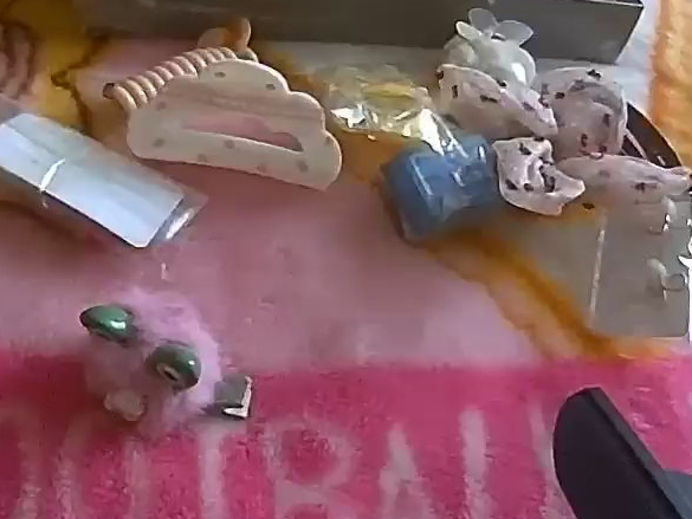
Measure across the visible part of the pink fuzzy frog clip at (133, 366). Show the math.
Real size ≈ 3.8 cm
Endpoints: (85, 375), (219, 351)
Apparent size = √((219 − 85)² + (375 − 351)²) = 136 px
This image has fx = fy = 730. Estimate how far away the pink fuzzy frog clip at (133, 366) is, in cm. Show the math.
Distance = focal length × real size ÷ apparent size = 730 × 3.8 ÷ 136 = 20.4 cm
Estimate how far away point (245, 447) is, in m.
0.205
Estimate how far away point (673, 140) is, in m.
0.329
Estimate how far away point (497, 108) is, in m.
0.276
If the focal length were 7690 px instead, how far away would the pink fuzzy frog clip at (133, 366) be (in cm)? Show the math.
Distance = focal length × real size ÷ apparent size = 7690 × 3.8 ÷ 136 = 214.9 cm
